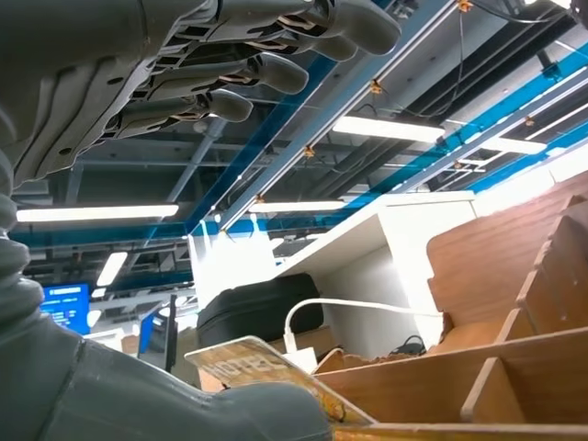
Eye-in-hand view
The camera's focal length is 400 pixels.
Is it the spot at pixel x=442, y=362 or the spot at pixel x=553, y=388 that's closer to the camera?
spot at pixel x=553, y=388
I need the actual distance from the spot at pixel x=442, y=362 to the spot at pixel x=492, y=390, not the on-screen one. (Unit: centimetres)
2
Does the spot at pixel x=492, y=390 lie beyond 19 cm of the camera? Answer yes or no.
No
Estimate how far from the lens the spot at pixel x=586, y=335 is. (Unit: centimetres)
10
Estimate the camera's range to the spot at pixel x=513, y=396. (Unit: centimetres)
11
Along the viewing direction, how far away is the spot at pixel x=486, y=402 (centimetres)?
10
